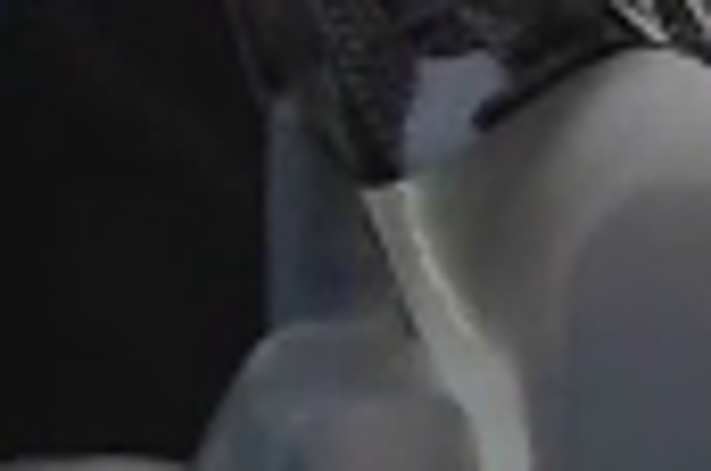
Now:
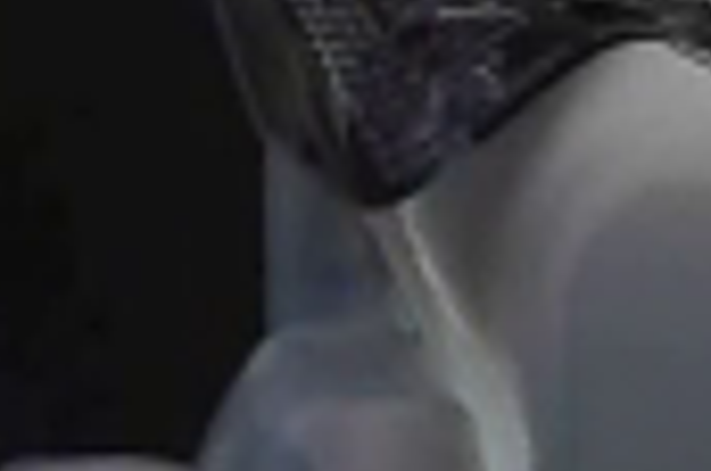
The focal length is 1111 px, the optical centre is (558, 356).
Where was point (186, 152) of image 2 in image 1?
[134, 354]
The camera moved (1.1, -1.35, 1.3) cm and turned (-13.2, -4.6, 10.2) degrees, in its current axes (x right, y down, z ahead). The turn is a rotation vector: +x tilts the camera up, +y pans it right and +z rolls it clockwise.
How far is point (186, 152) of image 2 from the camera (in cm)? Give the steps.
Match in image 1: (134, 354)
Lens distortion: too large to triangulate
Estimated depth ≈ 80.5 cm
